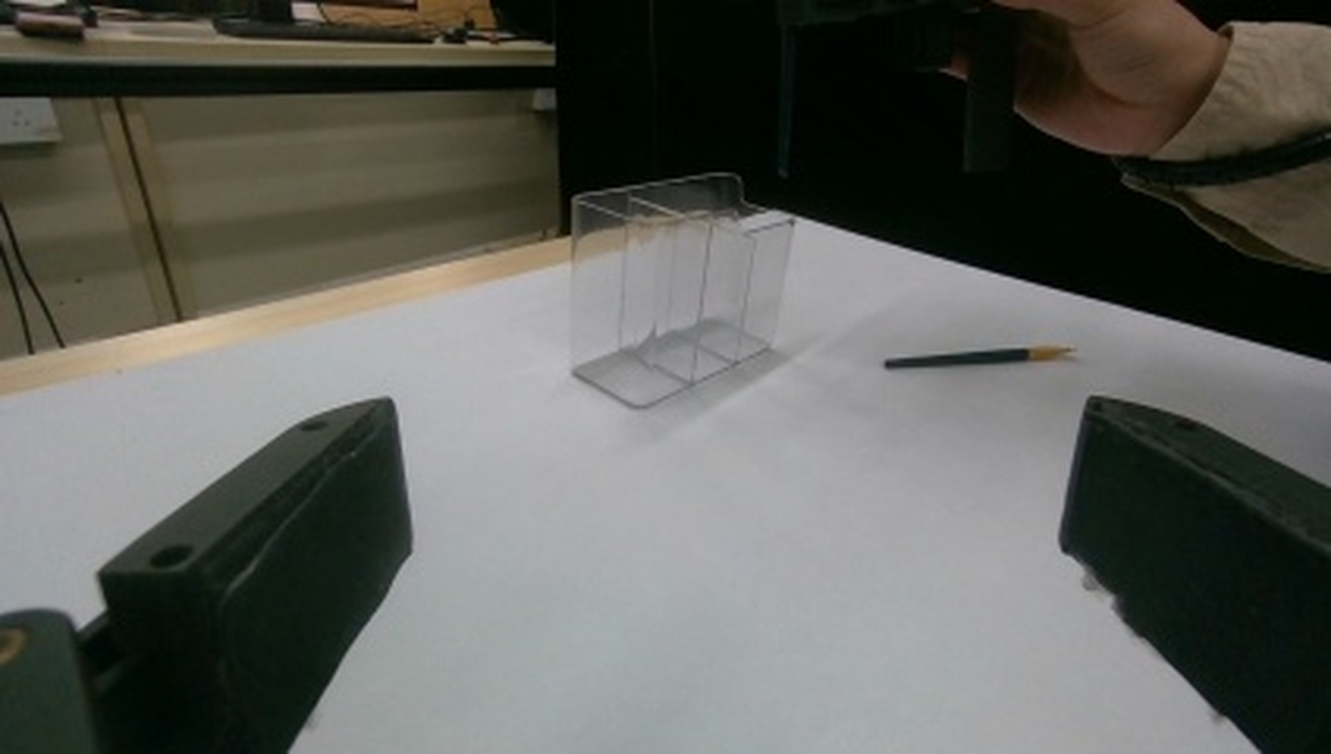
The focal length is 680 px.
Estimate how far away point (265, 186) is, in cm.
139.0
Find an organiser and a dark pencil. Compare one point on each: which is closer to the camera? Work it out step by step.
Organiser: pixel (682, 252), depth ≈ 33.1 cm
Dark pencil: pixel (1040, 353), depth ≈ 45.7 cm
Compare the depths: 33.1 < 45.7
Answer: organiser
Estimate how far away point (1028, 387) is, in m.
0.420
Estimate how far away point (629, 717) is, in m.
0.204
